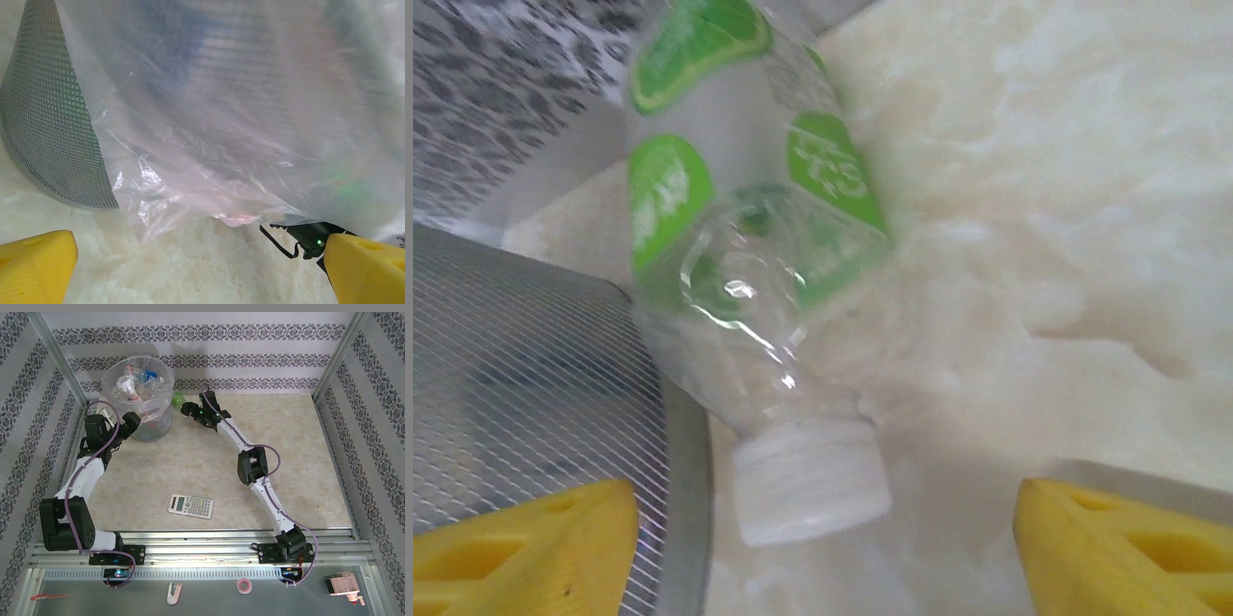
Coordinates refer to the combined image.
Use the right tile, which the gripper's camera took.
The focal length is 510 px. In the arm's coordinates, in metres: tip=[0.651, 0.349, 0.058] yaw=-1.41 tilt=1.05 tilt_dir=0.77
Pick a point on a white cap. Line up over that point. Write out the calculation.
White cap: pixel (808, 481)
Where the gripper would land: (828, 504)
Error right in the image ≈ -0.002 m
Error up in the image ≈ 0.004 m
Image right, in the arm's axes = (cos(yaw), sin(yaw)) = (cos(-1.41), sin(-1.41)) = (0.160, -0.987)
Image up, in the arm's axes = (-sin(yaw), cos(yaw)) = (0.987, 0.160)
Move = error right × image right + error up × image up = -0.002 × (0.160, -0.987) + 0.004 × (0.987, 0.160) = (0.004, 0.003) m
New position = tip + move = (0.651, 0.349) + (0.004, 0.003) = (0.655, 0.352) m
Length of the move = √(0.004² + 0.003²) = 0.005 m
Lined up before moving (within 0.02 m)? 0.005 < 0.02, so yes
